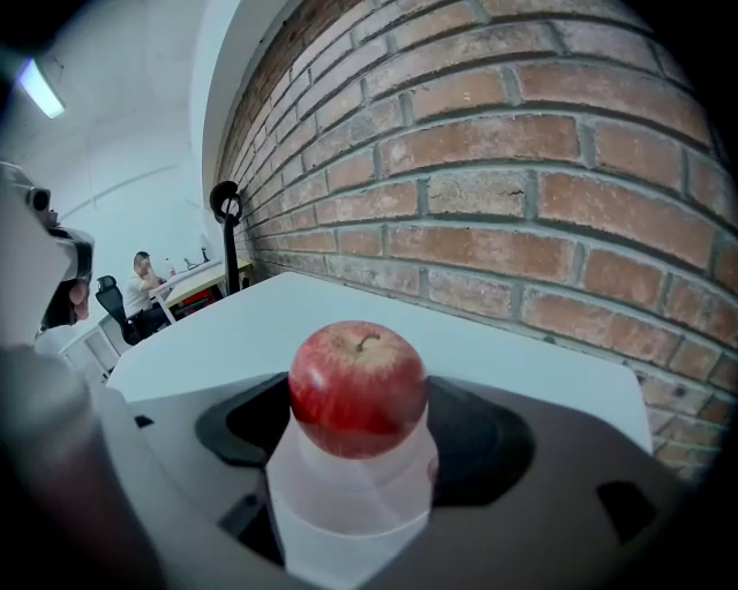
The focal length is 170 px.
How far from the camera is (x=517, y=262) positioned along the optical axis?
15.1 centimetres

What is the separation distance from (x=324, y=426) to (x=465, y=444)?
0.060 metres

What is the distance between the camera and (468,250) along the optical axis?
0.185 m

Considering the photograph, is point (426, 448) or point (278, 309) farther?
point (278, 309)

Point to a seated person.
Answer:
(144, 278)

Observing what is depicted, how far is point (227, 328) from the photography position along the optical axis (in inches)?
11.77

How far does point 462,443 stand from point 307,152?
456mm

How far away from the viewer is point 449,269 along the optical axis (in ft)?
0.697

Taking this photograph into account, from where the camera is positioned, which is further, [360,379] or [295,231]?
[295,231]

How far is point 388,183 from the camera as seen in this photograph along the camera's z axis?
218 millimetres

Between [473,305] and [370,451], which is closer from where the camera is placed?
[370,451]

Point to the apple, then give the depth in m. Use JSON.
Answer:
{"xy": [359, 386], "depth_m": 0.065}

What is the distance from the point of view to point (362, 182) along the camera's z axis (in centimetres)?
24.4

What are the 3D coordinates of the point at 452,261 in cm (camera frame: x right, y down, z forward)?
(11.6, -4.4, 20.5)

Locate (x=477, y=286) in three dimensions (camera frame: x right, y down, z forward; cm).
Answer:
(14.5, -1.1, 19.4)

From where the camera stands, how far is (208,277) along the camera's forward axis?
0.955 metres

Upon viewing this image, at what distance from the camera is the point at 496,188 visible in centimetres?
13.5

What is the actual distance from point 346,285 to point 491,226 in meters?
0.294

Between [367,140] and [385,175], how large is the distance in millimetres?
64
